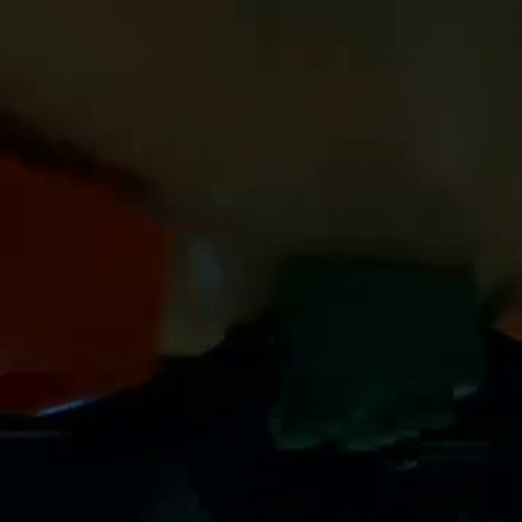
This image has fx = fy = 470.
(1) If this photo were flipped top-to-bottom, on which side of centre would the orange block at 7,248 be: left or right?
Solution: left
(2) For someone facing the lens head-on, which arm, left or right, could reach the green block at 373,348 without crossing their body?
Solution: left
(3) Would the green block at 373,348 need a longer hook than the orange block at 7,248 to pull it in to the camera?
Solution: yes
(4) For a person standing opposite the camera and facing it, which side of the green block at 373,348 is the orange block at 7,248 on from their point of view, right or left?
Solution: right
